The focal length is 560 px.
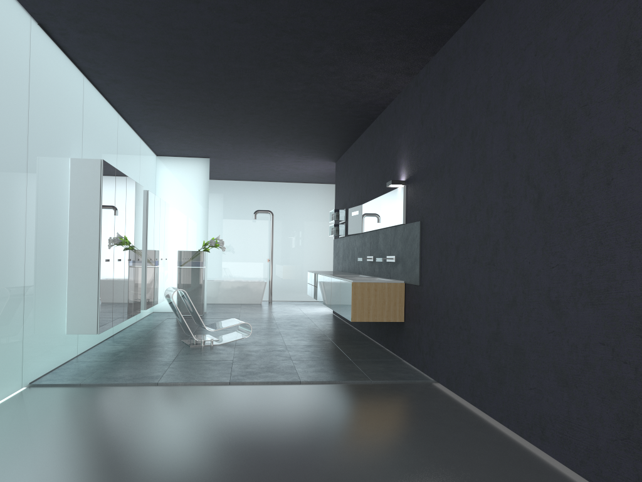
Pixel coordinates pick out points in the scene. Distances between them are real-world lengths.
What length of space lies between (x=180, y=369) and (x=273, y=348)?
6.59 feet

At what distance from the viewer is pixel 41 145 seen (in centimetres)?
601

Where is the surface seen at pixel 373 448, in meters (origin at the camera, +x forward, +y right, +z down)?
(4.09, 0.39, 1.43)

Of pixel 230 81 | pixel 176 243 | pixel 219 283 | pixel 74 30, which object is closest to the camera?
pixel 74 30

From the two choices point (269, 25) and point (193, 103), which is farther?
point (193, 103)

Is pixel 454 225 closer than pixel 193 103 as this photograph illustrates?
Yes

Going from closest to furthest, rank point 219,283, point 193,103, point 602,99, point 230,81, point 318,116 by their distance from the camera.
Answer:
point 602,99
point 230,81
point 193,103
point 318,116
point 219,283

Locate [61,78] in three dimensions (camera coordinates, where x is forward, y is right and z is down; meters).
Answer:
(6.62, -3.09, -2.08)

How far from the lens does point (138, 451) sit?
393 cm

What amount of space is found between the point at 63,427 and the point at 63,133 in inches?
149

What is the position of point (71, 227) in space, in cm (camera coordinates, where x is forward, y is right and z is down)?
(699, -313, -32)

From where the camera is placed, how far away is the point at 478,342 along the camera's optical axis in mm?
5155

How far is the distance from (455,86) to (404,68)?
1320 mm

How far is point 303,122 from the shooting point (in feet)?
32.6

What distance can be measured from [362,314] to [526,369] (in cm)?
339

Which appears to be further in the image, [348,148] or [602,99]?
[348,148]

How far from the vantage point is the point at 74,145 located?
23.5ft

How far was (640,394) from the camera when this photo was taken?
3.03m

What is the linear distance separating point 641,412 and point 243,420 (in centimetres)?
299

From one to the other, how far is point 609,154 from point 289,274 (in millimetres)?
14645

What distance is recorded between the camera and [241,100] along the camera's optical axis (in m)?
8.57

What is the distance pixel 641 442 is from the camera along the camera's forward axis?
3014 millimetres

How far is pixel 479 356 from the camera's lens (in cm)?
514
